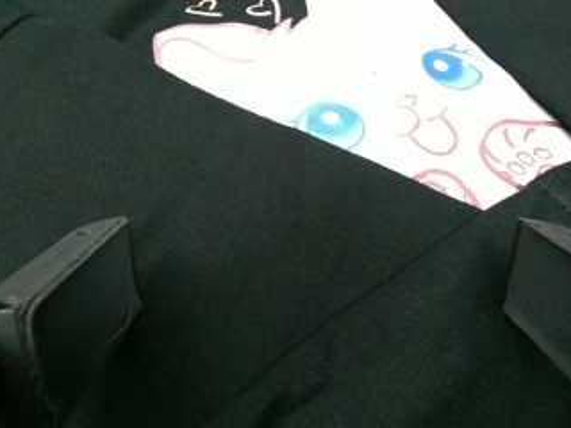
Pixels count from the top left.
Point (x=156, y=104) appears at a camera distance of 11.8 cm.
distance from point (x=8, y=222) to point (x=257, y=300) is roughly 6.8 cm
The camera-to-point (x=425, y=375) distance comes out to 7.7 cm.
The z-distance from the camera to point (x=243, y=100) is 12.8 cm.
